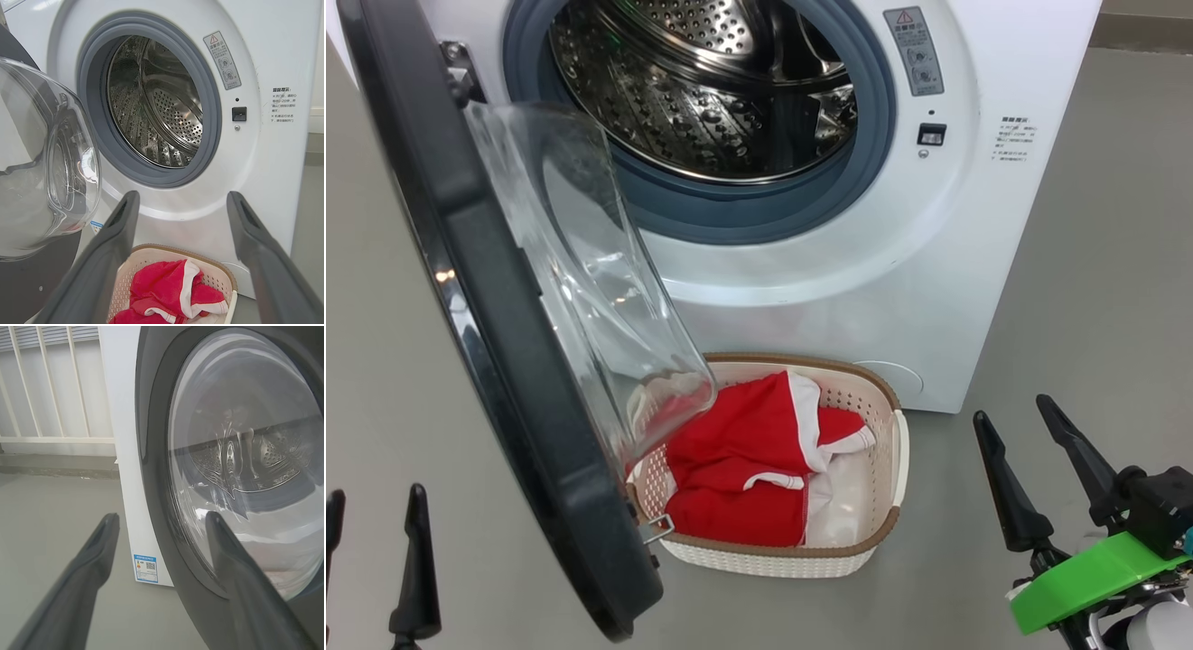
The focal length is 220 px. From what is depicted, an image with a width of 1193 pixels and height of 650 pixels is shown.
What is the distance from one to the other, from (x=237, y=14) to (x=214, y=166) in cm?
24.4

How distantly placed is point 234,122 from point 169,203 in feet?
0.85

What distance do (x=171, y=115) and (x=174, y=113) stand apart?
1.8cm

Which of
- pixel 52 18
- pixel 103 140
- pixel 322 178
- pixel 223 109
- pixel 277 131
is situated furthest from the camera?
pixel 322 178

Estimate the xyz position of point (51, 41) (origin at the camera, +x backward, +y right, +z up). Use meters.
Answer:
(-0.493, -0.234, 0.253)

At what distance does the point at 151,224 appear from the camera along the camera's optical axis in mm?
580

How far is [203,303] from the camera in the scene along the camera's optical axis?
1.547ft

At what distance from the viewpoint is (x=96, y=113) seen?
56.8cm

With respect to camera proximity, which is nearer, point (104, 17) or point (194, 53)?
point (194, 53)

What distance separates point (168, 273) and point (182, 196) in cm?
20.1

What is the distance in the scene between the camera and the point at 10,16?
0.53m

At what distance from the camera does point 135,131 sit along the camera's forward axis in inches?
31.99

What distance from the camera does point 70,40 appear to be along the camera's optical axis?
48.2 cm

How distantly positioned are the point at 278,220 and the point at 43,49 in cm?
60.1

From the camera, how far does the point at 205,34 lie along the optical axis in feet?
1.12

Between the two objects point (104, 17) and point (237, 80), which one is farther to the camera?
point (104, 17)

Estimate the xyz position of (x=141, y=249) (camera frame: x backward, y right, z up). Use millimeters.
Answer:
(-586, -56, -240)

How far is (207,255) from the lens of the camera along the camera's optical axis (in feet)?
1.70

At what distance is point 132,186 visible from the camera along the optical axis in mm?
579

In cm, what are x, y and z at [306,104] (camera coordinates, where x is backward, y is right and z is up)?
(-29.0, 19.5, 7.7)

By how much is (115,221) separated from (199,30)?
344 mm

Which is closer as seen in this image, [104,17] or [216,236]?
[104,17]

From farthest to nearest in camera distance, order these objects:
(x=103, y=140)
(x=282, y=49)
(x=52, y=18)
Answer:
1. (x=103, y=140)
2. (x=52, y=18)
3. (x=282, y=49)
